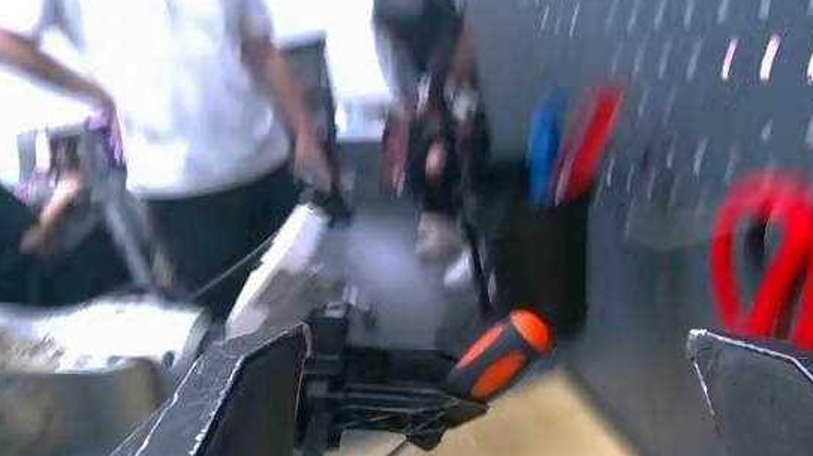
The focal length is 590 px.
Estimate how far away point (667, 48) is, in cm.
30.7
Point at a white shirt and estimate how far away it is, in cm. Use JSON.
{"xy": [159, 8], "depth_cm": 115.1}
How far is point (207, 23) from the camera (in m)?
1.20
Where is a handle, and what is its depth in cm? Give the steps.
Pixel: (509, 349)
Edges: (458, 395), (541, 322)
Span in pixels = √((541 − 458)² + (395 − 322)²) = 111 px
True span ≈ 5.5 cm
Depth = focal length × true span ÷ span in pixels = 590 × 5.5 ÷ 111 = 29.2 cm
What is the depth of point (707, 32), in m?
0.28
